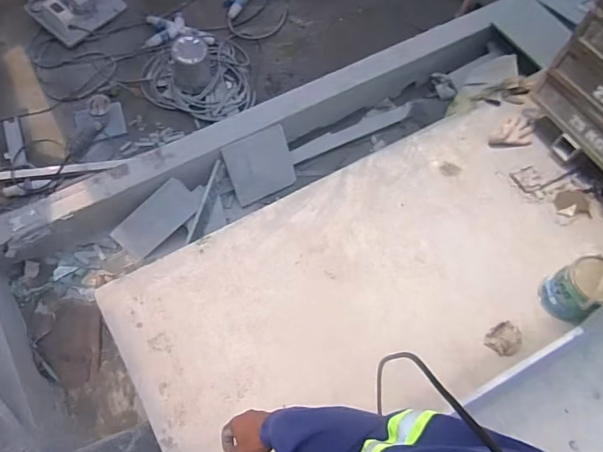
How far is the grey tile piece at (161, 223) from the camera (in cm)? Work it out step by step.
Endpoints: (129, 255), (201, 189)
True size: about 38.7 cm
Size in pixels = sqrt((201 - 129)^2 + (255 - 189)^2) = 98 px
Focal length: about 450 px
Distance from the camera = focal length * true size / size in pixels = 450 * 38.7 / 98 = 177.7 cm
